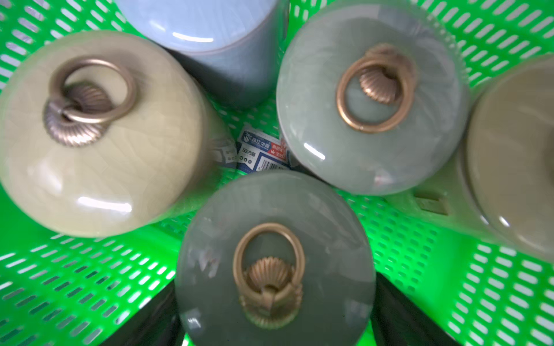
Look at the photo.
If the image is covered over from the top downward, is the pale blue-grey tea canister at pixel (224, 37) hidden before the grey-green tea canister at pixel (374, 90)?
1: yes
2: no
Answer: 1
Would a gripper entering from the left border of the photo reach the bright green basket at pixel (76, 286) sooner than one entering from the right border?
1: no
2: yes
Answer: 2
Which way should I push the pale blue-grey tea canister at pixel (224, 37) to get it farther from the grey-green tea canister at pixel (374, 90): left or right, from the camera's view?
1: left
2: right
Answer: 1
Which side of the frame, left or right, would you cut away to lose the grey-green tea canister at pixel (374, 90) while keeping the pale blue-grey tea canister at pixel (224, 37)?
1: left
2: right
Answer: 2
